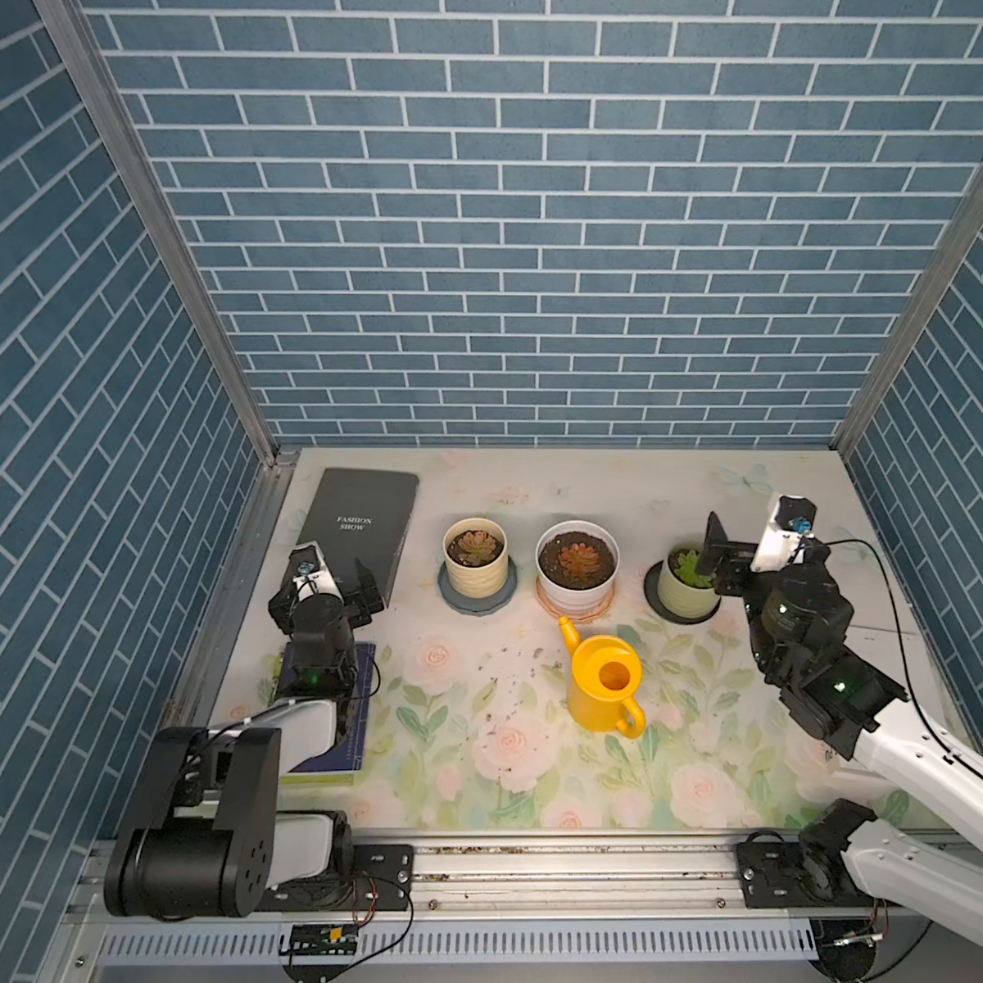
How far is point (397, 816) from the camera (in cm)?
80.2
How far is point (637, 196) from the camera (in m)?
0.885
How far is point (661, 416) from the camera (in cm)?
121.4
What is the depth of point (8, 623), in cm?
64.5
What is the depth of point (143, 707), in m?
0.879
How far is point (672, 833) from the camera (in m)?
0.814
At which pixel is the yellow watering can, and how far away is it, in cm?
(606, 669), 81.2 cm
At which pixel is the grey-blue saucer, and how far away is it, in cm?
(474, 606), 99.1 cm
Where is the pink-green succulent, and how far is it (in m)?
(471, 547), 0.968 m
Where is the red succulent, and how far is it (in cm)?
(581, 559), 93.5 cm
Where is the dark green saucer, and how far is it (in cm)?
(650, 583), 102.2 cm
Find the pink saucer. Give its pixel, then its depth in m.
(606, 609), 0.992 m
